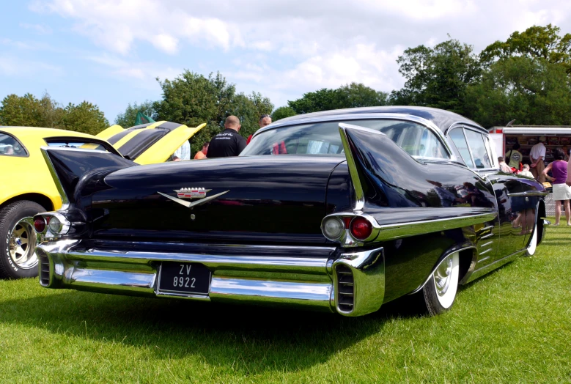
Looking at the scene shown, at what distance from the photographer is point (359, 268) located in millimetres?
2422

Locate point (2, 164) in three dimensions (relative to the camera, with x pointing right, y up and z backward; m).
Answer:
(-2.73, 0.27, -5.14)

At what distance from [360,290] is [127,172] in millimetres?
1717

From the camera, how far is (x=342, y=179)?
105 inches

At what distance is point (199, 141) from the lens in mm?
44906

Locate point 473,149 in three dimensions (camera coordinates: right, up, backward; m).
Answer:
(1.68, 0.38, -4.74)

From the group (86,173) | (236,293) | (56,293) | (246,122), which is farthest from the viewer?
(246,122)

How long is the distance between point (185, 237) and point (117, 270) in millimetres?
440

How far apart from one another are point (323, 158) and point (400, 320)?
1172 mm

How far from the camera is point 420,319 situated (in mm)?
3348

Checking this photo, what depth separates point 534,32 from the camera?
50562mm

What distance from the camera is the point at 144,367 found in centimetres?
260

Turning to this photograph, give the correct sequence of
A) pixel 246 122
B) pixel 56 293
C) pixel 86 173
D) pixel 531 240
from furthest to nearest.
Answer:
pixel 246 122, pixel 531 240, pixel 56 293, pixel 86 173

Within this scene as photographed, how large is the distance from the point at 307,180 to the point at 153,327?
4.67ft

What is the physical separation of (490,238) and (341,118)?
55.7 inches

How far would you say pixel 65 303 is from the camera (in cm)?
404

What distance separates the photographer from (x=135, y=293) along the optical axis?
2943 millimetres

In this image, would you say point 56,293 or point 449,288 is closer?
point 449,288

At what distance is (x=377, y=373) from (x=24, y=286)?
11.5 ft

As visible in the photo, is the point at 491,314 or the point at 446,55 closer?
the point at 491,314

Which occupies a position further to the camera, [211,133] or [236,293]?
[211,133]

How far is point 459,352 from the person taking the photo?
2.78 meters

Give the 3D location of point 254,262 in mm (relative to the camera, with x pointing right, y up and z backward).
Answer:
(-151, -347, -2613)
